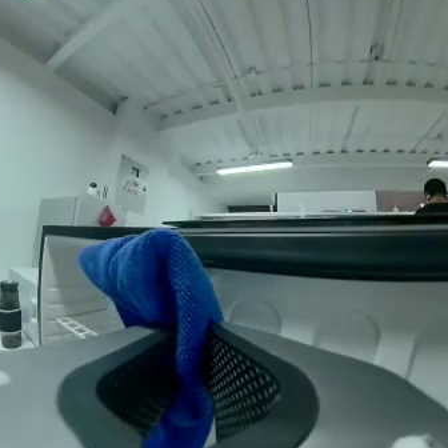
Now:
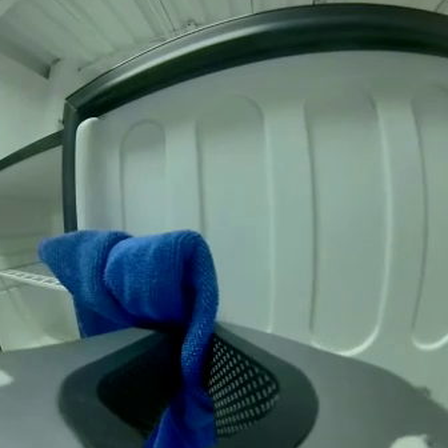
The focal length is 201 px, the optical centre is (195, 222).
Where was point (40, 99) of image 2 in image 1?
[107, 133]
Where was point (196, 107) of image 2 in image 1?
[321, 314]
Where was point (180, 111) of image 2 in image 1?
[303, 311]
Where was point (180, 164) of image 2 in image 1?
hidden
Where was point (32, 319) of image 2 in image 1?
hidden
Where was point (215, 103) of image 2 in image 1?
[340, 317]
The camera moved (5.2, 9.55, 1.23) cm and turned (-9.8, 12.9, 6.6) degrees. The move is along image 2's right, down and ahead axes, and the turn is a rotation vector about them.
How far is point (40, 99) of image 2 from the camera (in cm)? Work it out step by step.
Match in image 1: (107, 133)
Lens distortion: too large to triangulate
Estimated depth ≈ 161.1 cm
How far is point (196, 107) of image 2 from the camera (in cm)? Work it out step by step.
Match in image 1: (321, 314)
Lens distortion: too large to triangulate
Estimated depth ≈ 11.0 cm
